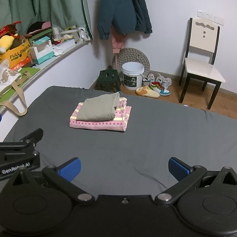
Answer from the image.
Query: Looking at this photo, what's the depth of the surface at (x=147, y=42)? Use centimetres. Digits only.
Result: 145.0
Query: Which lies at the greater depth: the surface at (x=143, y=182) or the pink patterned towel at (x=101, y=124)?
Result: pink patterned towel at (x=101, y=124)
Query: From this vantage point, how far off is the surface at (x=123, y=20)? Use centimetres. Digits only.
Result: 100.6
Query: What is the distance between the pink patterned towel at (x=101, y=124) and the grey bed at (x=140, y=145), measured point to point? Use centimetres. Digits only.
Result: 19.1
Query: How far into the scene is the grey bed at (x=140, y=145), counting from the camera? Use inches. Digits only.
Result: 21.0
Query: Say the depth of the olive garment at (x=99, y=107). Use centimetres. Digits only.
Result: 58.4
